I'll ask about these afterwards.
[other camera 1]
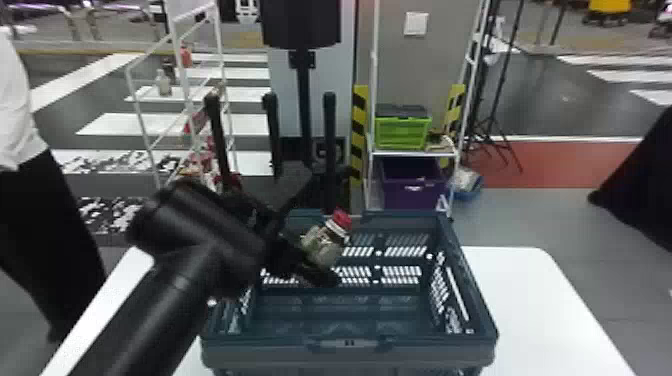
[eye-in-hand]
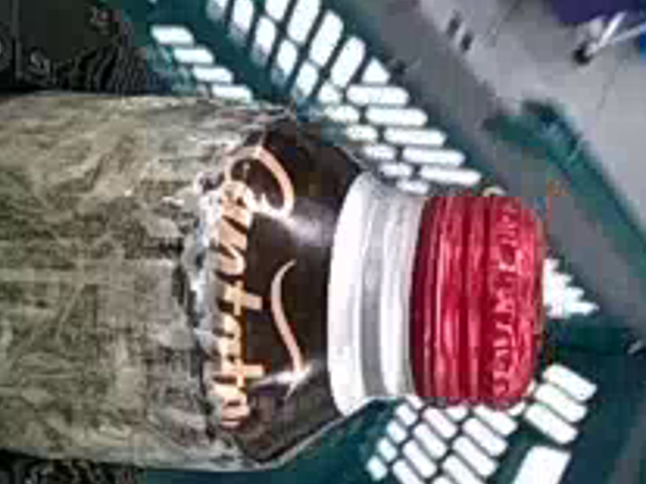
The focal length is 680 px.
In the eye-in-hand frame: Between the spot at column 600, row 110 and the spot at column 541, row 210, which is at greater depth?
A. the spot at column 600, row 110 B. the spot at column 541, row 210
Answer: A
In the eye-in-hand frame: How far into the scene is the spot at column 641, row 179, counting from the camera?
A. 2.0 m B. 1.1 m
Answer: A
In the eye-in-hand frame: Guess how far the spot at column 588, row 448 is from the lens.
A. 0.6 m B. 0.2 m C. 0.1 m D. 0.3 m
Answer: D
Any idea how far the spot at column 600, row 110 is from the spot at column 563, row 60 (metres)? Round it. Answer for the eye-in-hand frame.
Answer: 0.2 m
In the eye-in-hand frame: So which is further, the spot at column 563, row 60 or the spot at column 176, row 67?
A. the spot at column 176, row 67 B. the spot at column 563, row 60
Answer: B
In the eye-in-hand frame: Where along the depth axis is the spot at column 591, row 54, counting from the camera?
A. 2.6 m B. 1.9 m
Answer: B
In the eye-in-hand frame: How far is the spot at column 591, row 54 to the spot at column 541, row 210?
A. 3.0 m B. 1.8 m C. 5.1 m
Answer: B
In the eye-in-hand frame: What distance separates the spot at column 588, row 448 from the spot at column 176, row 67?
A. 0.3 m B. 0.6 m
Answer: A
